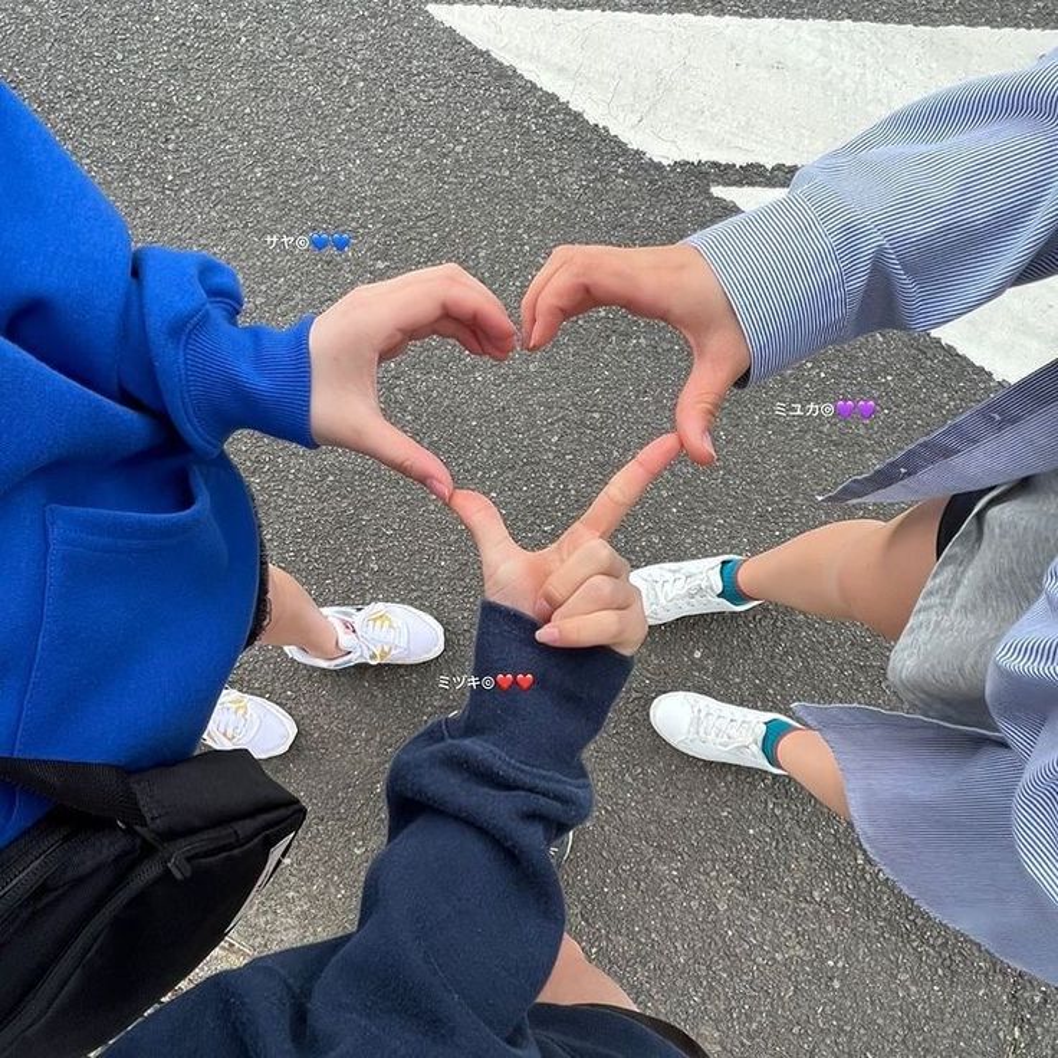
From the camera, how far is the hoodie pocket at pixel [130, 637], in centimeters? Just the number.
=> 88.2
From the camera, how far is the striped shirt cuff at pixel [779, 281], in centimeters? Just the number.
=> 89.8
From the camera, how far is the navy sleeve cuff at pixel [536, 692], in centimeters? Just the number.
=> 88.5
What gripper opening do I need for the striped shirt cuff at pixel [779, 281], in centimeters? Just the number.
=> 10.6
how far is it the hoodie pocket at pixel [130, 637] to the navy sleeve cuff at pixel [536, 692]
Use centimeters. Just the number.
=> 26.4
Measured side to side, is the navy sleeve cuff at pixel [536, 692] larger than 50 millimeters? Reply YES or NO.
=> YES
